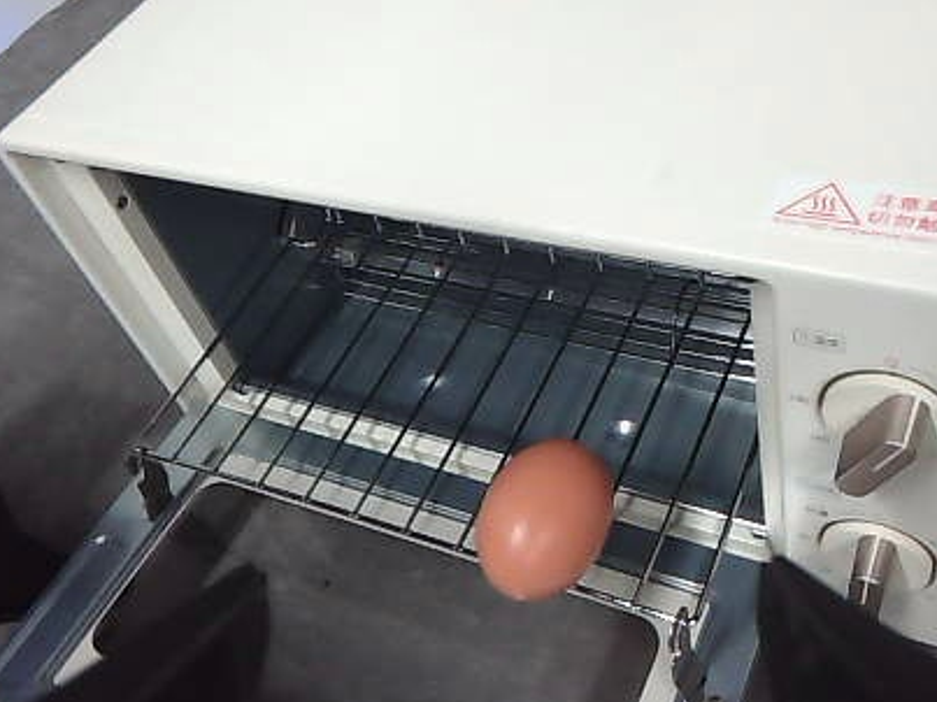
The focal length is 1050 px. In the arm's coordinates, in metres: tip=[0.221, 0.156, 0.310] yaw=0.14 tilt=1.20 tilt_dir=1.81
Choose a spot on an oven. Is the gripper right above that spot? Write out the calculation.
Oven: at (680, 68)
Where the gripper would land: below the picture
Gap right in the picture ≈ 0.036 m
Gap up in the picture ≈ 0.234 m
Picture right, in the arm's axes = (cos(yaw), sin(yaw)) = (cos(0.14), sin(0.14)) = (0.990, 0.140)
Picture up, in the arm's axes = (-sin(yaw), cos(yaw)) = (-0.140, 0.990)
Move = gap right × picture right + gap up × picture up = 0.036 × (0.990, 0.140) + 0.234 × (-0.140, 0.990) = (0.003, 0.237) m
New position = tip + move = (0.221, 0.156) + (0.003, 0.237) = (0.224, 0.393) m
Length of the move = √(0.003² + 0.237²) = 0.237 m
Lined up (within 0.02 m)? 0.237 ≥ 0.02, so no
